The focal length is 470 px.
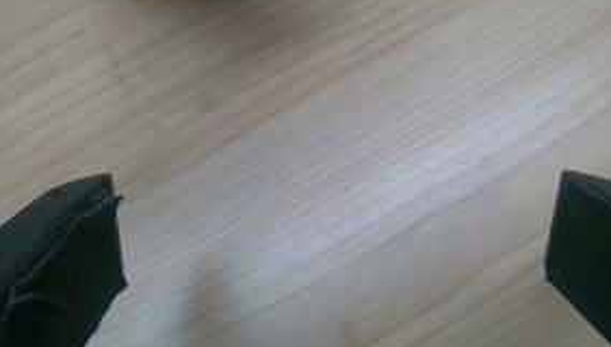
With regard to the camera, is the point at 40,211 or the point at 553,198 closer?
the point at 40,211

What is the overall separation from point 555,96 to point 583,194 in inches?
2.25

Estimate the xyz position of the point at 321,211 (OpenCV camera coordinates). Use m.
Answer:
(0.004, 0.010, 0.125)

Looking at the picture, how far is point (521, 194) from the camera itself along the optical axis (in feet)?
0.406

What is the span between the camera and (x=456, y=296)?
0.378ft

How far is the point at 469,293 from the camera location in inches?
4.54

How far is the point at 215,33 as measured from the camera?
0.486 ft

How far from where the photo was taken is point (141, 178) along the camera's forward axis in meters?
0.131

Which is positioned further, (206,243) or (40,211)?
(206,243)

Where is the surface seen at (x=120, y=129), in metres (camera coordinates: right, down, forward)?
(-0.055, -0.013, 0.137)

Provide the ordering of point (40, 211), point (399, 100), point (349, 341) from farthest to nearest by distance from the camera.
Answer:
point (399, 100), point (349, 341), point (40, 211)

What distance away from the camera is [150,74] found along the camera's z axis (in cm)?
14.4

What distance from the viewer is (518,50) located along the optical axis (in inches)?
5.48

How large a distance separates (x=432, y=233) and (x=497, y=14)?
0.073 metres

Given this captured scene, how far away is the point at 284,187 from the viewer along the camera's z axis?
12.8cm

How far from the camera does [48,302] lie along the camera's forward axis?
0.219 feet

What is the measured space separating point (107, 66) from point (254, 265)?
0.081 metres

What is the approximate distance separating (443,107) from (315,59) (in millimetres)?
40

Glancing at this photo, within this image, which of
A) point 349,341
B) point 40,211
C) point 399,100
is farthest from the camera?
point 399,100

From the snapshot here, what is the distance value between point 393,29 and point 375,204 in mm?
57

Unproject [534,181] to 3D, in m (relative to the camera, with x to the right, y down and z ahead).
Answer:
(0.059, 0.002, 0.125)

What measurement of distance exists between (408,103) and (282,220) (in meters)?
0.049

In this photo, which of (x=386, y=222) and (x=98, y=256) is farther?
(x=386, y=222)
